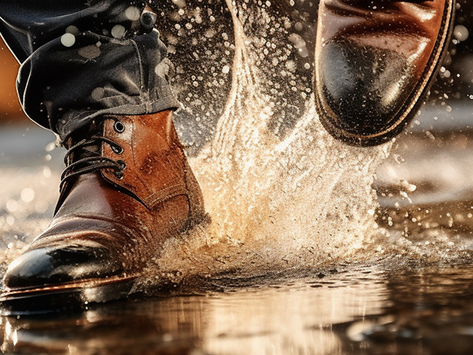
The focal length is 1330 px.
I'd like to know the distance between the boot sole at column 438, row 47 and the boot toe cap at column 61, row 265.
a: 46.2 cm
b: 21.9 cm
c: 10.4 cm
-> a: 46.2 cm
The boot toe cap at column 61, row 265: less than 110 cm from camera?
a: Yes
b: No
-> a: Yes
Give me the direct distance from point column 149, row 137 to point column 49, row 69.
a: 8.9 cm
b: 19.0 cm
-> a: 8.9 cm
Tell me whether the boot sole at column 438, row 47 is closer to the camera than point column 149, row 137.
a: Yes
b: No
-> b: No
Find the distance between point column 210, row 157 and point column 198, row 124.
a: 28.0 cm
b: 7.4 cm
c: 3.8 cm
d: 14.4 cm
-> d: 14.4 cm
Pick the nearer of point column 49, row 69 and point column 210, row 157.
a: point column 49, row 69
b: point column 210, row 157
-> a: point column 49, row 69
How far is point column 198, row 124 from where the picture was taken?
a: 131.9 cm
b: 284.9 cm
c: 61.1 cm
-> a: 131.9 cm
